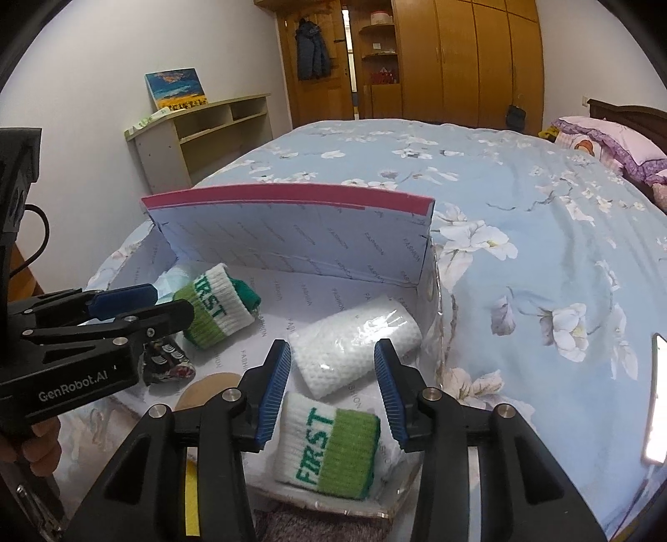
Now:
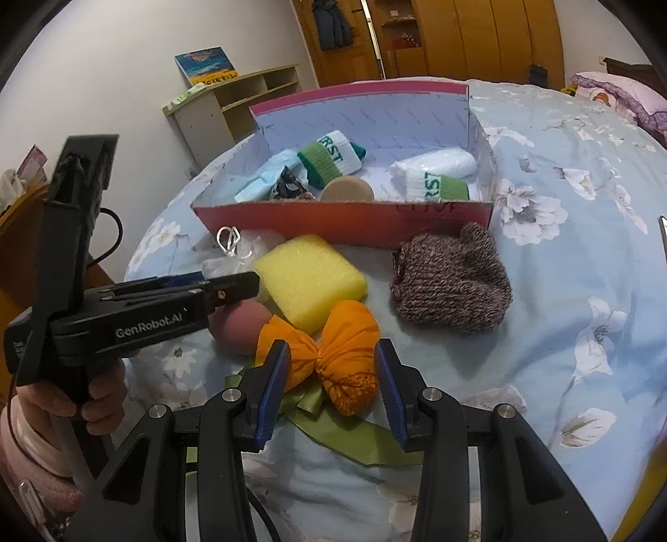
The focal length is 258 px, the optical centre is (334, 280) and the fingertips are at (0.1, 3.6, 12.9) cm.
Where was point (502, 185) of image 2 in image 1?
[452, 383]
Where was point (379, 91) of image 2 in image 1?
[285, 199]
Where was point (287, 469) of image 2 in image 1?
out of view
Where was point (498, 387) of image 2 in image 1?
out of view
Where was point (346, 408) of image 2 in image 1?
out of view
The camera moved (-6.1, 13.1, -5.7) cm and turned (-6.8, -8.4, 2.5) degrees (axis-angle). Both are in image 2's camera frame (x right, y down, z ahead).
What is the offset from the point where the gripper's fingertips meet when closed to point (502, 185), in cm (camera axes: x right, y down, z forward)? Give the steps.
In image 1: (452, 383)
Lens distortion: too large to triangulate
Estimated depth ≈ 18.9 cm
Right of the camera ≈ 15.6 cm
Down from the camera ≈ -8.8 cm
Offset = (right, down, depth) - fingertips = (15.6, -8.8, 18.9) - (0.1, 3.6, 12.9) = (15.5, -12.4, 6.0) cm
If I closed now, would that point be between the fingertips? no
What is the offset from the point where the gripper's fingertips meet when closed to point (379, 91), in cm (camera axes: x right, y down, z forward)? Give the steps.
In image 1: (285, 199)
Lens distortion: too large to triangulate
Estimated depth ≈ 22.1 cm
Right of the camera ≈ 4.9 cm
Down from the camera ≈ -20.6 cm
Offset = (right, down, depth) - fingertips = (4.9, -20.6, 22.1) - (0.1, 3.6, 12.9) = (4.8, -24.2, 9.2) cm
If I closed now, would that point be between the fingertips? no
